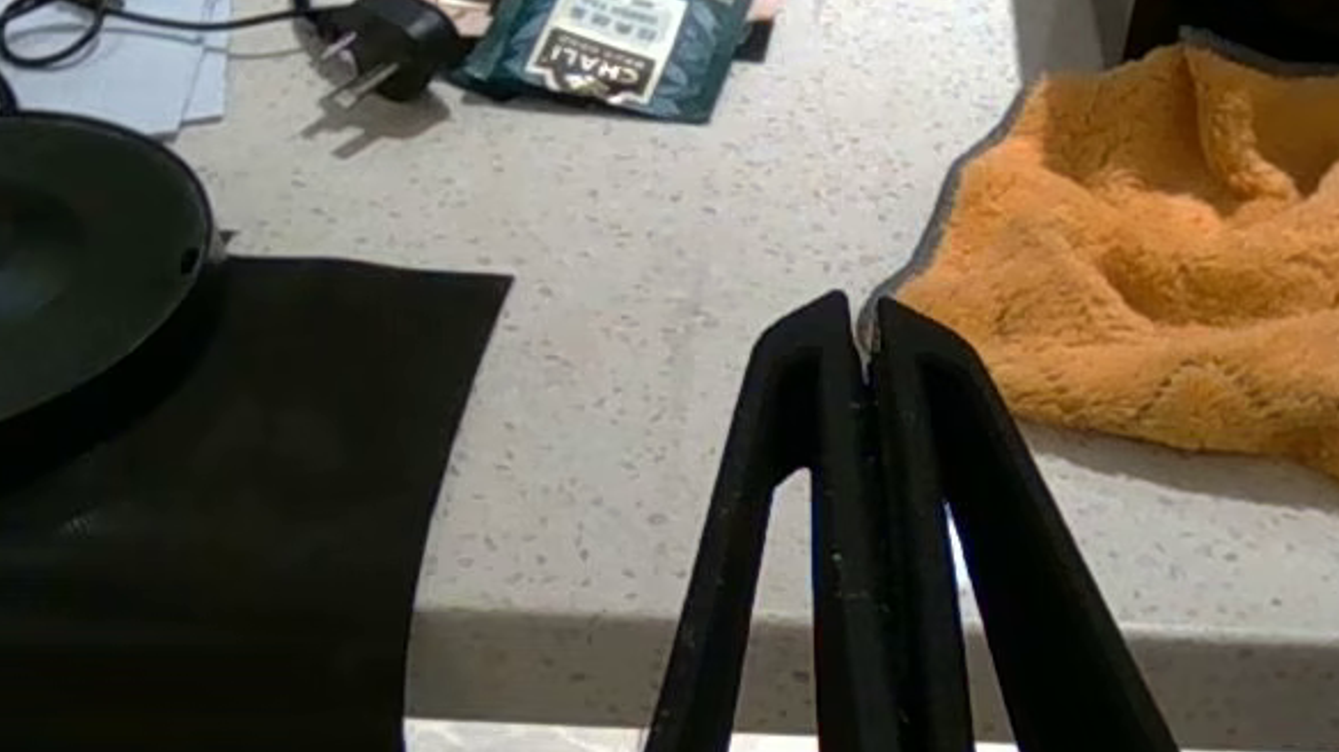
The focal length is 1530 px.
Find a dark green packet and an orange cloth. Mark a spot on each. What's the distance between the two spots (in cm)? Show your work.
Dark green packet: pixel (613, 35), depth ~ 46.8 cm
Orange cloth: pixel (1255, 264), depth ~ 36.9 cm
Offset across the image ~ 18.3 cm
Depth offset = 46.8 - 36.9 = 9.9 cm
Distance = sqrt(offset across the image**2 + depth offset**2) = sqrt(18.3**2 + 9.9**2) = 20.8 cm
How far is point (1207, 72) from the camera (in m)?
0.407
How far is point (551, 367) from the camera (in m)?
0.368
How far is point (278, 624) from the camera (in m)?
0.312
